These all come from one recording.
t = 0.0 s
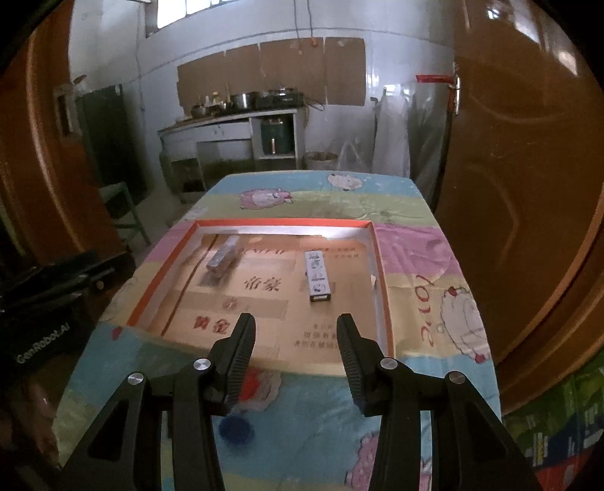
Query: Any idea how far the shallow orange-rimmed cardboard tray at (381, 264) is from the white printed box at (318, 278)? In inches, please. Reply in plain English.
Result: They're about 3 in apart.
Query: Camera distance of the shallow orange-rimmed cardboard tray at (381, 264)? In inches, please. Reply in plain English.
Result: Roughly 11 in from the viewpoint.
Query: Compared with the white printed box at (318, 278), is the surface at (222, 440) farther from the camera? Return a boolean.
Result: false
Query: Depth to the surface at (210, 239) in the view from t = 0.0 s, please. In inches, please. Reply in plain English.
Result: Looks like 15 in.
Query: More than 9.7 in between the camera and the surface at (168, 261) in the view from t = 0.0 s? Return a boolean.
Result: true
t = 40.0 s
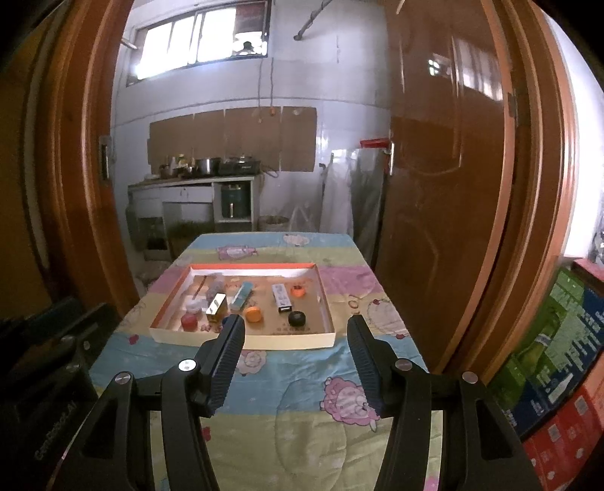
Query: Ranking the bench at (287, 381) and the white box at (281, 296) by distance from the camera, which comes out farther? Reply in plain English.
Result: That would be the white box.
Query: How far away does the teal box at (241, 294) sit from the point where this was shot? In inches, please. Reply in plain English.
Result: It's roughly 17 in from the lens.
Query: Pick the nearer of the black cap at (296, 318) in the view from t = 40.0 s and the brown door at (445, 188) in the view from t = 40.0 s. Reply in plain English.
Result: The nearer one is the black cap.
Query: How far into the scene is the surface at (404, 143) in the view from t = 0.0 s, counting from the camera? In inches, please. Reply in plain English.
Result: Somewhere near 46 in.
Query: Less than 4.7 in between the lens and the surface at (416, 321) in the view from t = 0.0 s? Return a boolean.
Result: false
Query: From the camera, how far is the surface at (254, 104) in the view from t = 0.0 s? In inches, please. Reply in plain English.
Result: Its depth is about 57 in.
